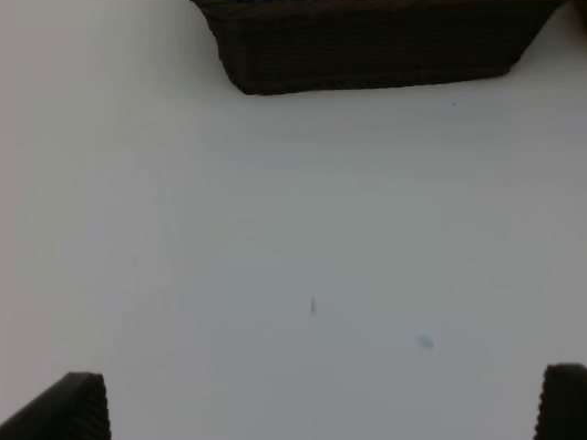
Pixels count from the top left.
**Let me know the depth of the dark basket located at column 377, row 40. Measure in cm. Use a full sentence.**
The depth of the dark basket located at column 377, row 40 is 49.5 centimetres.

**Let me know the depth of the spot at pixel column 7, row 105. Measure in cm. Use a full sentence.**
The depth of the spot at pixel column 7, row 105 is 51.7 centimetres.

**Let me know the depth of the spot at pixel column 376, row 109. Measure in cm. Use a full sentence.**
The depth of the spot at pixel column 376, row 109 is 53.1 centimetres.

**Let me know the depth of the spot at pixel column 102, row 30. Measure in cm. Use a full sentence.**
The depth of the spot at pixel column 102, row 30 is 57.0 centimetres.

**Let me know the depth of the spot at pixel column 583, row 302. Measure in cm. Use a full sentence.**
The depth of the spot at pixel column 583, row 302 is 43.4 centimetres.

